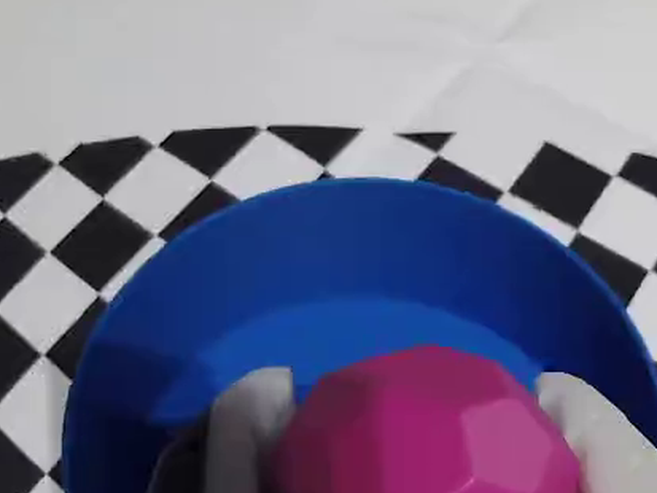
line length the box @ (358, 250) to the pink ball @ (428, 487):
10.2 centimetres
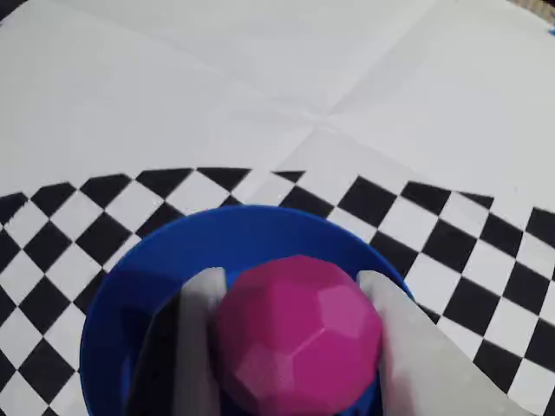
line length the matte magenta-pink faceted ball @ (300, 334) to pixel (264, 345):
0.7 centimetres
